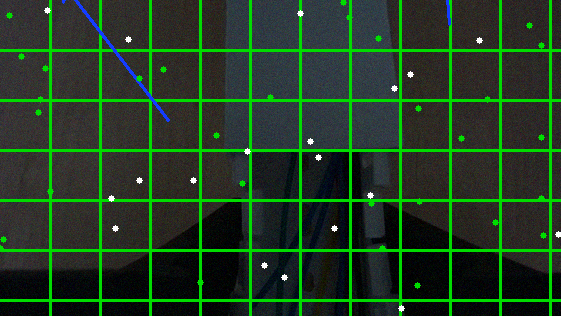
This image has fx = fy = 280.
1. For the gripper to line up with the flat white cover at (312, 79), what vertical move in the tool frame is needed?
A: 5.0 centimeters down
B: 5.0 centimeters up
B
